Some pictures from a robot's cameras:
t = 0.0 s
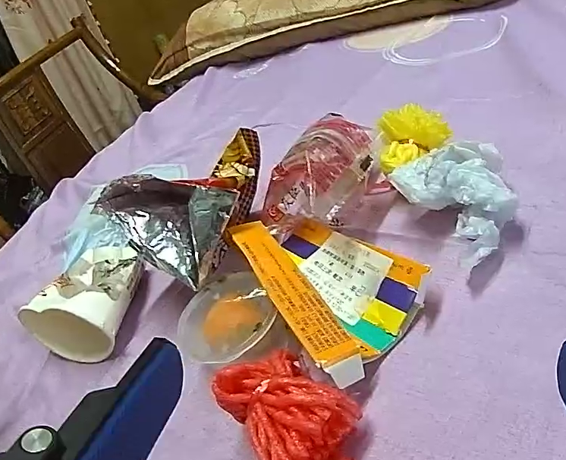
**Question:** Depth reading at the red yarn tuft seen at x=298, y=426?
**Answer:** Approximately 0.161 meters

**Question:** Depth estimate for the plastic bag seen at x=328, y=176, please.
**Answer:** Approximately 0.249 meters

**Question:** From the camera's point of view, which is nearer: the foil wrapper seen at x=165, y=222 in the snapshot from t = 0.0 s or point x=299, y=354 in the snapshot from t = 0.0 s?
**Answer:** Point x=299, y=354 in the snapshot from t = 0.0 s

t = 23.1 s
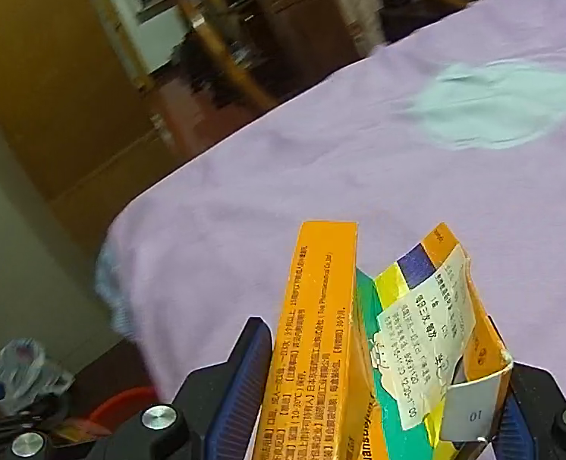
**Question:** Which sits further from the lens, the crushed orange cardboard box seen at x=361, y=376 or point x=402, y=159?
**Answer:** Point x=402, y=159

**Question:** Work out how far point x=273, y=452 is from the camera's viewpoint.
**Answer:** Approximately 0.092 meters

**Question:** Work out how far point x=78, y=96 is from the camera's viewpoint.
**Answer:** Approximately 1.563 meters

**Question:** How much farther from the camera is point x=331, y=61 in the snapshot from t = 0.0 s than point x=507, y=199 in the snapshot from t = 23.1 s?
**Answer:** 0.285 meters

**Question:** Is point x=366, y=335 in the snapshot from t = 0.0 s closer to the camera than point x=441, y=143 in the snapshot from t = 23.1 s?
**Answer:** Yes

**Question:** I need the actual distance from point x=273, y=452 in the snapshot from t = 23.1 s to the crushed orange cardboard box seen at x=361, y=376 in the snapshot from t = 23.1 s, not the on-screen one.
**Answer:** Approximately 0.032 meters

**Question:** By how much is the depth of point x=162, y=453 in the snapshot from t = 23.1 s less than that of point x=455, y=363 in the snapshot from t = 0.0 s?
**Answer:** 0.111 meters

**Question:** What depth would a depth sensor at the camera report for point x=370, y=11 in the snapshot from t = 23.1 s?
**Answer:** Approximately 1.857 meters

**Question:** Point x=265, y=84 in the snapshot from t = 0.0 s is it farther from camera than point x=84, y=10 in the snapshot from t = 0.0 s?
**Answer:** No

